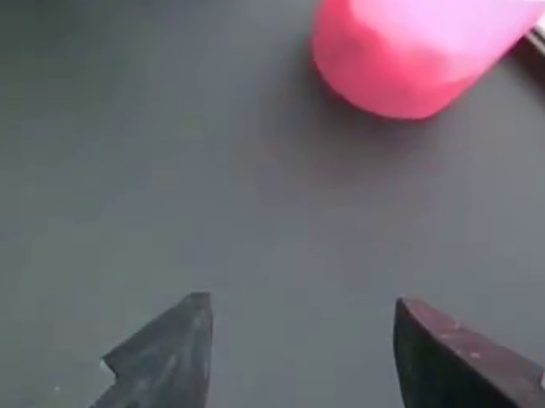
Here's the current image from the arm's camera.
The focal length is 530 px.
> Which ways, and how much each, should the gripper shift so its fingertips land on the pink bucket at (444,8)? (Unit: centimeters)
The fingertips need to go 7.9 cm to the right, 6.4 cm up and 17.8 cm forward.
